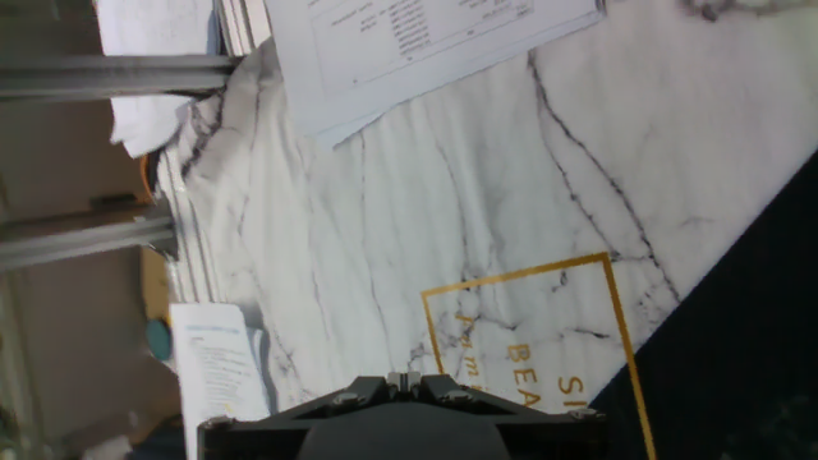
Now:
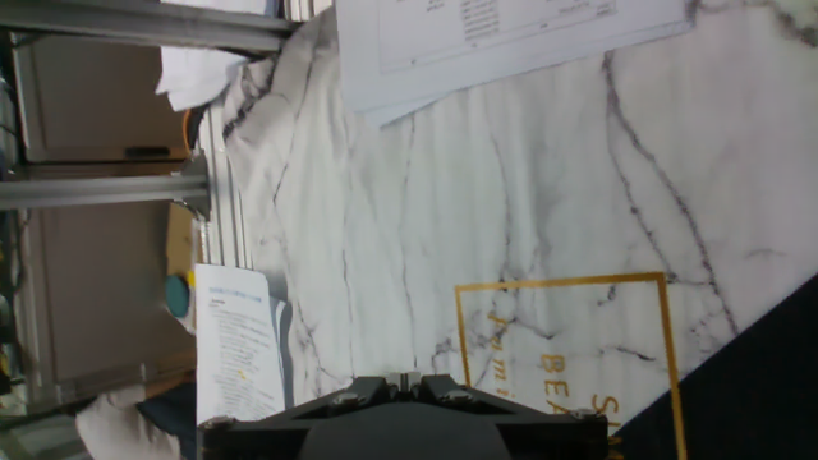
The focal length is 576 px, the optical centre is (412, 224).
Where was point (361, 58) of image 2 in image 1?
[305, 83]
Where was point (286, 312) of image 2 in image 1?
[264, 340]
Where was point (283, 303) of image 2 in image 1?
[259, 331]
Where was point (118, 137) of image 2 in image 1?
[82, 189]
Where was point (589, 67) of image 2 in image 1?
[517, 66]
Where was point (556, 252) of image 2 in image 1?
[509, 246]
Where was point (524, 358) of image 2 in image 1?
[493, 352]
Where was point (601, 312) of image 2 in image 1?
[556, 297]
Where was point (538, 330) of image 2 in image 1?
[502, 323]
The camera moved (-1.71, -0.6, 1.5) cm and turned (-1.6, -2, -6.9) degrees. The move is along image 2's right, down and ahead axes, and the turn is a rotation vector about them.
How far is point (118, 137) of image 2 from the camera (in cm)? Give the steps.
In image 1: (82, 189)
Lens distortion: small
Corrected for the turn = (82, 189) rotated by (1.6, 2, 6.9) degrees = (115, 136)
Parallax in x = 115 − 118 = -3 px, too small to triangulate
Depth by eye ≈ 182.4 cm
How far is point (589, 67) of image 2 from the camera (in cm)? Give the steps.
In image 1: (517, 66)
Lens distortion: small
Corrected for the turn = (517, 66) rotated by (1.6, 2, 6.9) degrees = (558, 63)
Parallax in x = 558 − 589 = -31 px
Pixels from centre = 558 − 412 = 146 px
Depth = (focal length × move right − pixels from centre × move ahead) ÷ parallax = (576 × (-1.71) − 146 × 1.5) ÷ (-31) = (-984.96 − 219) ÷ (-31) = -1203.96 ÷ (-31) = 38.8 cm
